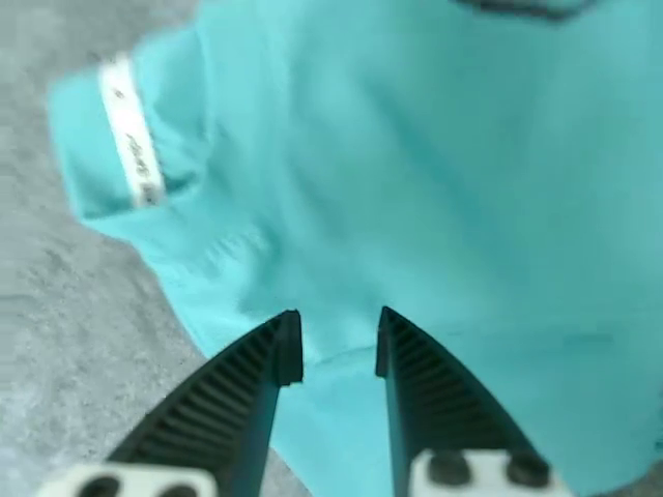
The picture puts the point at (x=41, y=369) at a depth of 0.186m.
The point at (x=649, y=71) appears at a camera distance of 0.145m.
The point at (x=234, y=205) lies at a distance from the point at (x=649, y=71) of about 0.135m.
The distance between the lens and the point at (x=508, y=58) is 0.148m.
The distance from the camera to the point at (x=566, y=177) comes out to 0.152m.
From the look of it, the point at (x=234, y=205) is 0.144m from the camera.
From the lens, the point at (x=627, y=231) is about 0.153m away.
